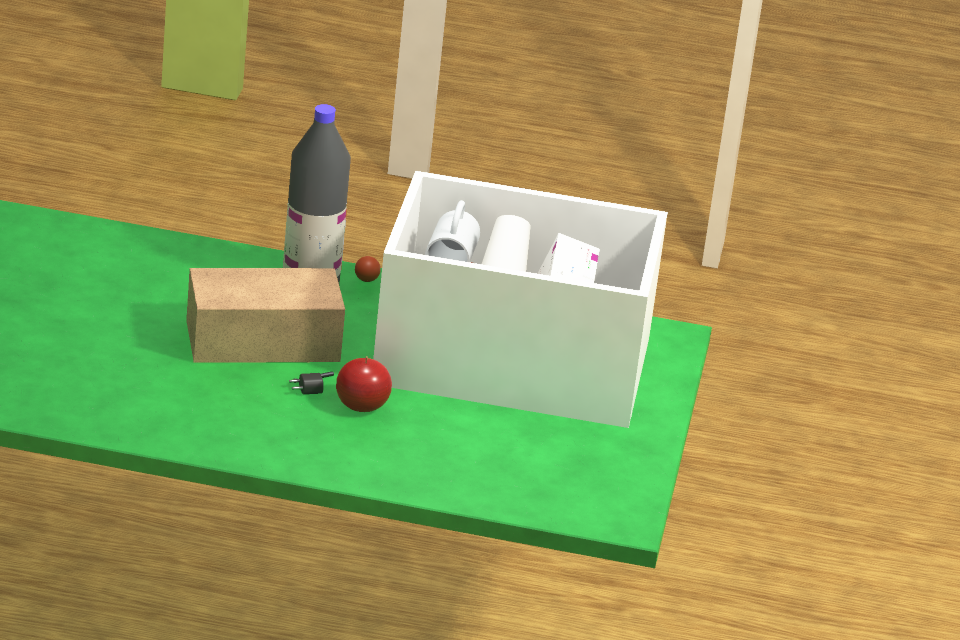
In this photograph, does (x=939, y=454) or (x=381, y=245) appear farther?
(x=381, y=245)

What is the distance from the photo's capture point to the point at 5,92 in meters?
6.698

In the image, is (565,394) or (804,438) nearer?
(565,394)

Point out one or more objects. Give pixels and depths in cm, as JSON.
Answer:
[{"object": "bottle", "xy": [317, 196], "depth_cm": 476.1}, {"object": "plug", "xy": [309, 383], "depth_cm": 462.6}]

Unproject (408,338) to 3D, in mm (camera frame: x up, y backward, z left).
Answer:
(-27, -4633, 103)

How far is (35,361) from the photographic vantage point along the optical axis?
15.233ft

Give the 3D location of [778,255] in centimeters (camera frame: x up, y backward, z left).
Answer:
(12.9, -642.5, -59.6)

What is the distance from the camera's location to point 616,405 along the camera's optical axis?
4633 mm

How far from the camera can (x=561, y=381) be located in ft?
15.182

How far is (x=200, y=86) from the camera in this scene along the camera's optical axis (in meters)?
6.765

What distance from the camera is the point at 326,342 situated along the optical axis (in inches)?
185.14

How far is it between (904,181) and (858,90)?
420mm

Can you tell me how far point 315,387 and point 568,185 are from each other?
6.697 ft

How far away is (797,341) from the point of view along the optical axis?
20.143ft

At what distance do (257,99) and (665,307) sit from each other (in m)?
1.104

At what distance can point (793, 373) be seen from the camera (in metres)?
6.036

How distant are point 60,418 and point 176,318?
13.00 inches

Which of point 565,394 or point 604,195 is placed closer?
point 565,394
